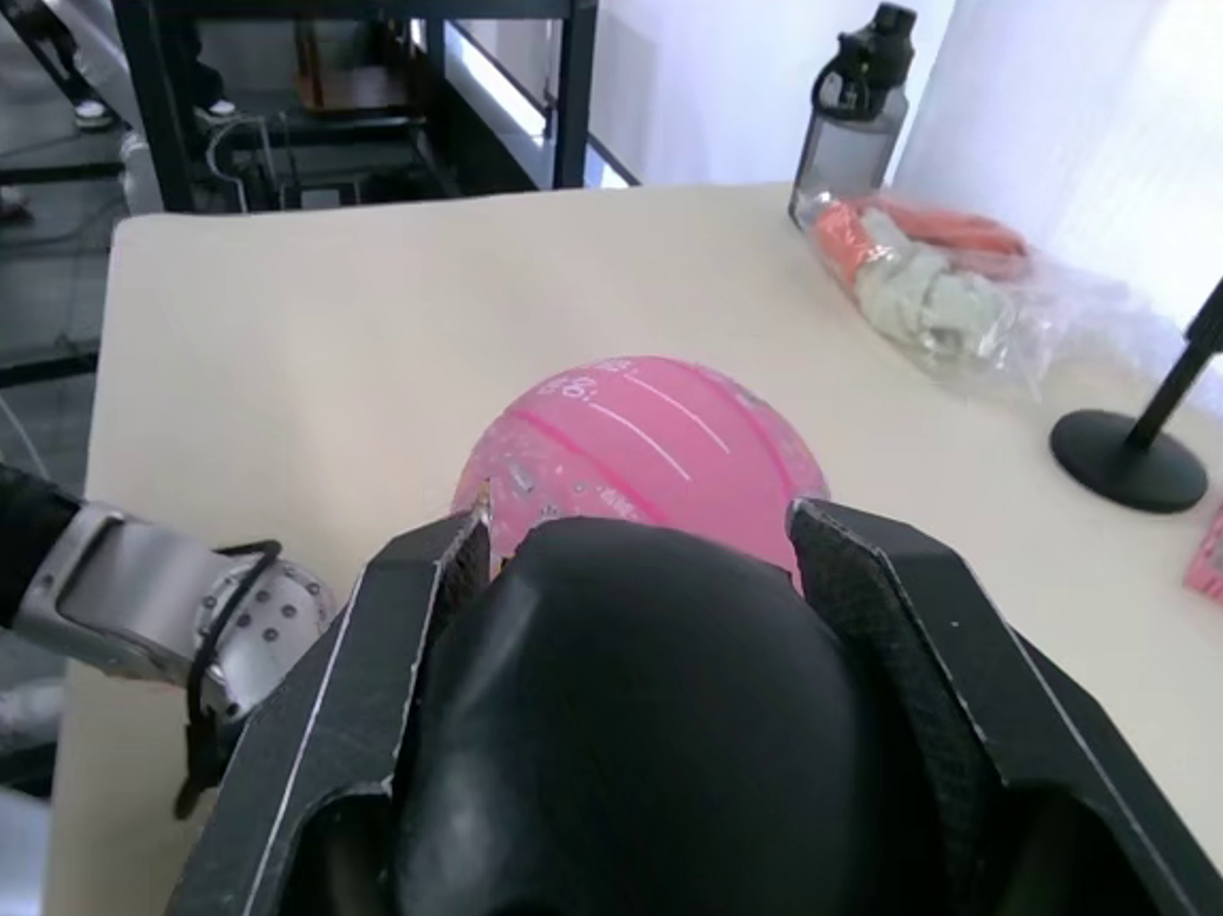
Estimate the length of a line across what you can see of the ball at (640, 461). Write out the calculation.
Actual size ~ 14.9 cm
Edge pixels: (472, 452), (821, 472)
Size in pixels = sqrt((821 - 472)**2 + (472 - 452)**2) = 350 px
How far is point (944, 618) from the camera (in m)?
0.065
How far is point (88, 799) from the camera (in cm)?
36.5
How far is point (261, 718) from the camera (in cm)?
6.3
